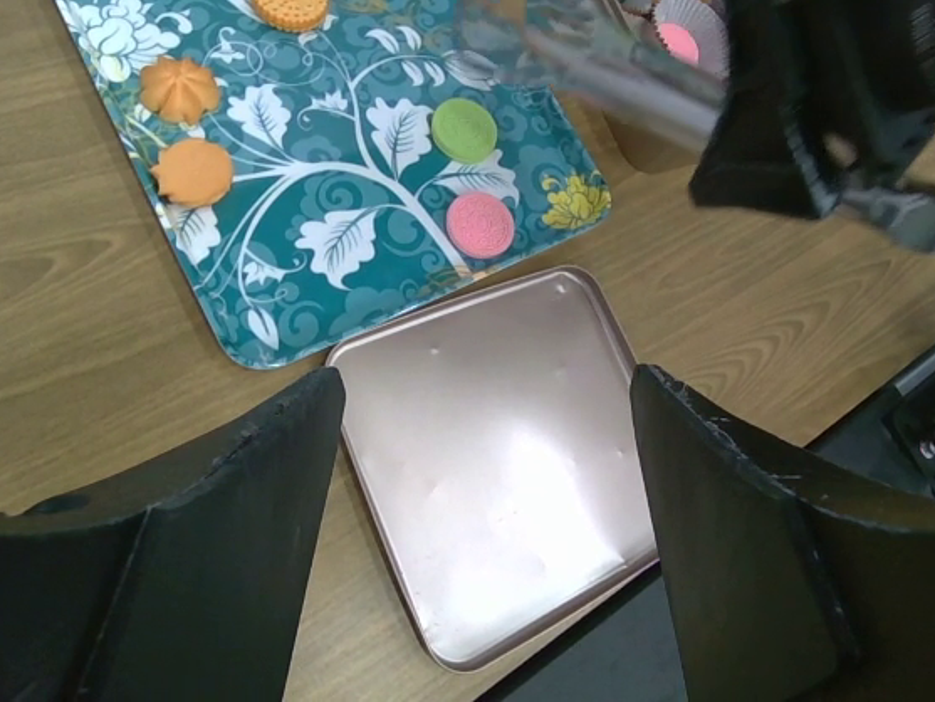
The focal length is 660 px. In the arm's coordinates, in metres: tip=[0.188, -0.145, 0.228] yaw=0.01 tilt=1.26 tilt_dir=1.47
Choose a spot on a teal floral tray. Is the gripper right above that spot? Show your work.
Teal floral tray: pixel (324, 244)
Where the gripper would land: (354, 474)
Error right in the image ~ -0.026 m
Error up in the image ~ 0.126 m
Image right, in the arm's axes = (cos(yaw), sin(yaw)) = (cos(0.01), sin(0.01)) = (1.000, 0.010)
Image up, in the arm's axes = (-sin(yaw), cos(yaw)) = (-0.010, 1.000)
Move = error right * image right + error up * image up = -0.026 * (1.000, 0.010) + 0.126 * (-0.010, 1.000) = (-0.027, 0.126) m
New position = tip + move = (0.188, -0.145) + (-0.027, 0.126) = (0.161, -0.019) m
Distance to move = sqrt((-0.027)**2 + 0.126**2) = 0.129 m
Lined up (within 0.02 m)? 0.129 >= 0.02, so no
